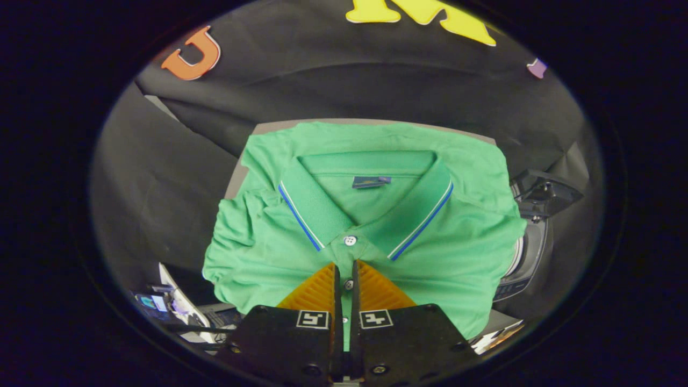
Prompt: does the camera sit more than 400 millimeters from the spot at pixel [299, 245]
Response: No.

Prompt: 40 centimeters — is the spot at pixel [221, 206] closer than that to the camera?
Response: Yes.

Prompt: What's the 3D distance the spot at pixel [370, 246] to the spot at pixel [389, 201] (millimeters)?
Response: 49 millimeters.

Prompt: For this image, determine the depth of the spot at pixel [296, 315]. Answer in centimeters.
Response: 6.0 centimeters.

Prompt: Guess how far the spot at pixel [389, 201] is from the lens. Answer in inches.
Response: 6.0 inches.

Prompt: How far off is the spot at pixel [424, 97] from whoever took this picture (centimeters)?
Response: 42.8 centimeters.

